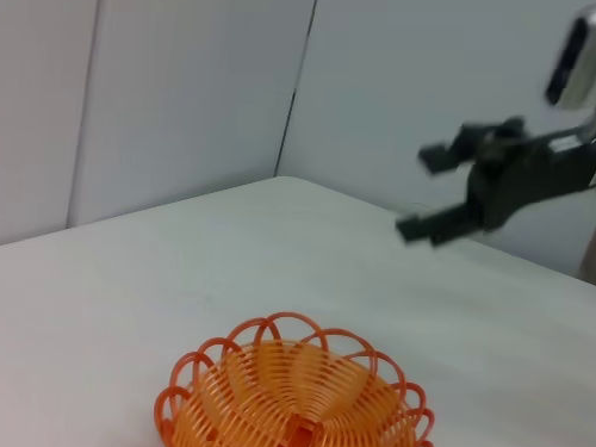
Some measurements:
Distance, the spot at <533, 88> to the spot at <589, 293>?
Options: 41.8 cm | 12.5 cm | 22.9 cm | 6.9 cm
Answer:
22.9 cm
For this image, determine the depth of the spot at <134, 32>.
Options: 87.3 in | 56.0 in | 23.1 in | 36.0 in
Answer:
23.1 in
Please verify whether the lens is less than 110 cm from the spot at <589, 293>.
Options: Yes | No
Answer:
Yes
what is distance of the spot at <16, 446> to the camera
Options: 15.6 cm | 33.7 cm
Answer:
33.7 cm
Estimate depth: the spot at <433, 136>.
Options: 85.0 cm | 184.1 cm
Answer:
85.0 cm
